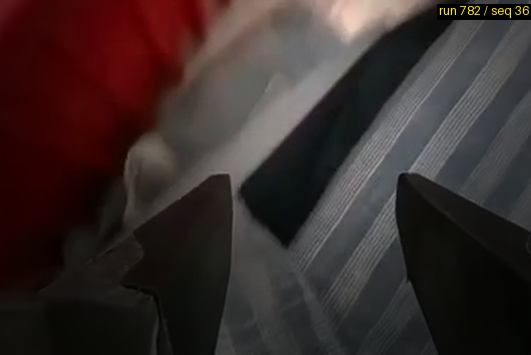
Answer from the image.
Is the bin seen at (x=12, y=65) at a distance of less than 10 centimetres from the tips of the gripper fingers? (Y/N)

Y

